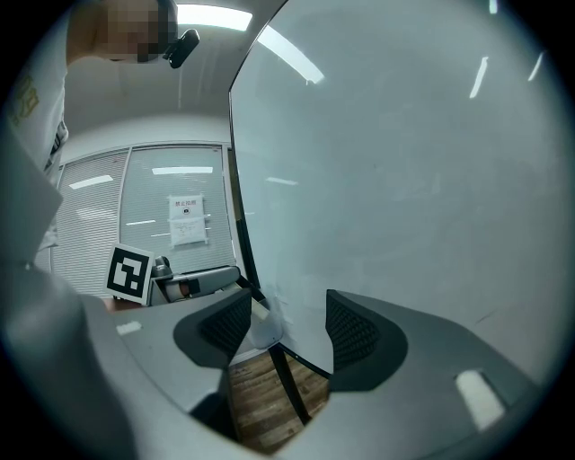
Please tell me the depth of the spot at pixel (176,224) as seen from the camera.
39.4 inches
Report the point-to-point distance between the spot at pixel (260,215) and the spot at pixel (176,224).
47.0 inches
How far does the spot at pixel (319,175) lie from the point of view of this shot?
5.6 inches
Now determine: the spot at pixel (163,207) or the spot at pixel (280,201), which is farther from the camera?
The spot at pixel (163,207)
